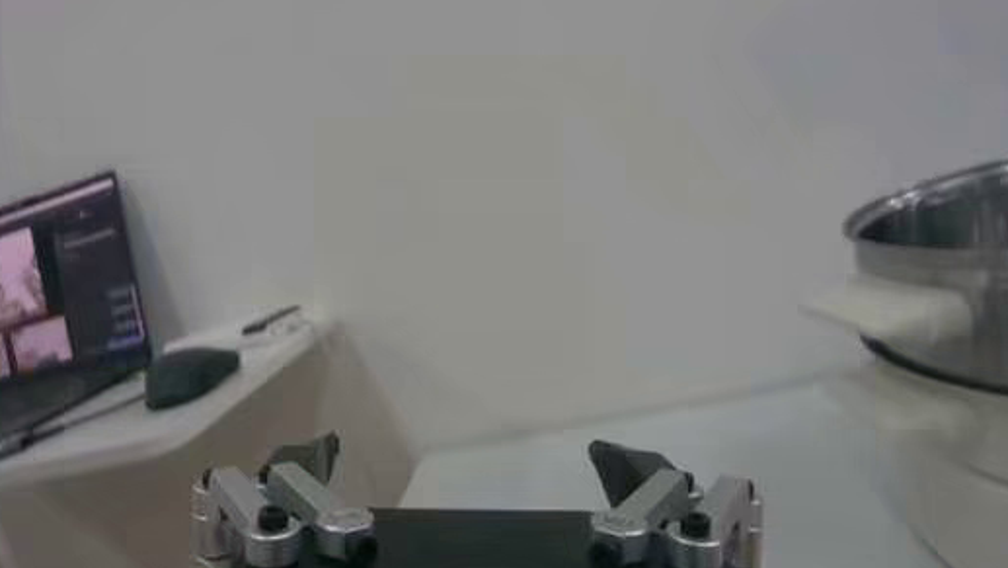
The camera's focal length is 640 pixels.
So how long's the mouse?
About 85 mm

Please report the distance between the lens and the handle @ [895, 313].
About 333 mm

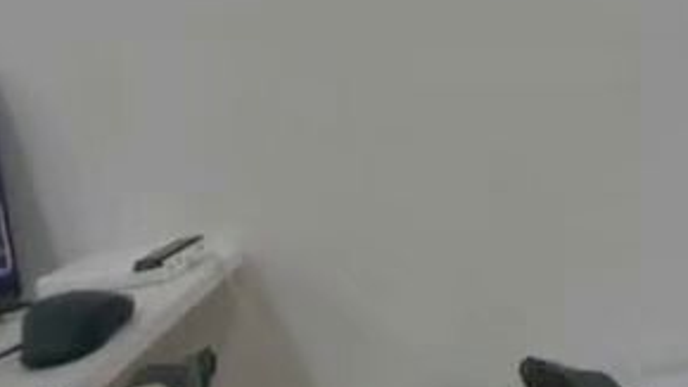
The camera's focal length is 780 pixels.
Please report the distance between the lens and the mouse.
About 579 mm

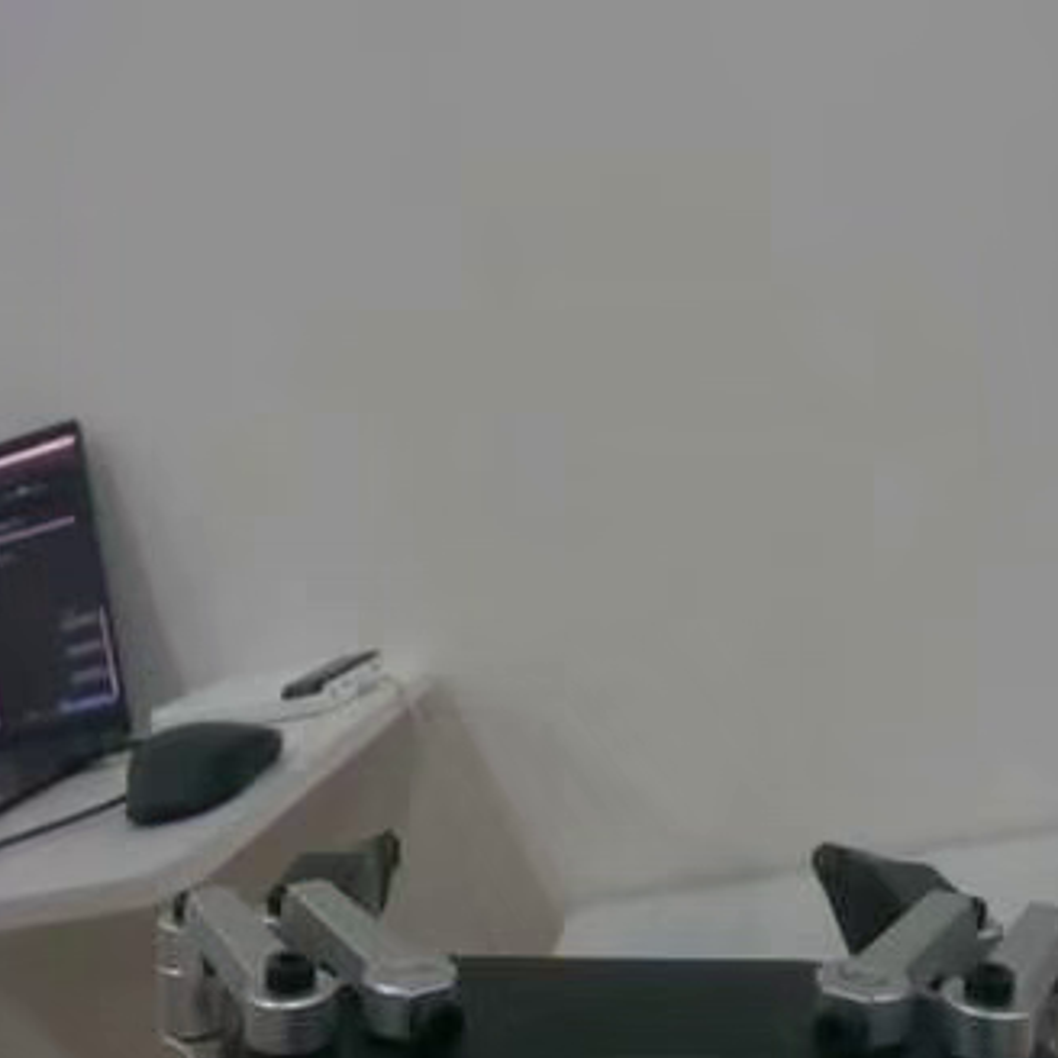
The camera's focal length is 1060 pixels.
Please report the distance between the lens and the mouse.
About 578 mm

